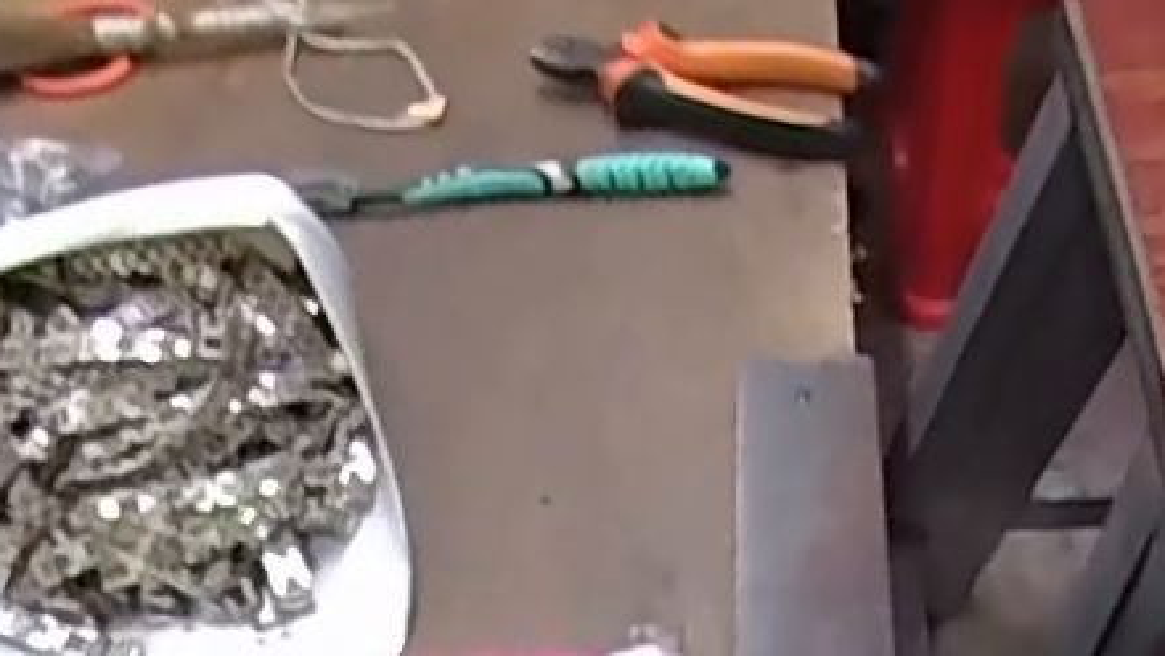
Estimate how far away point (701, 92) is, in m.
0.654
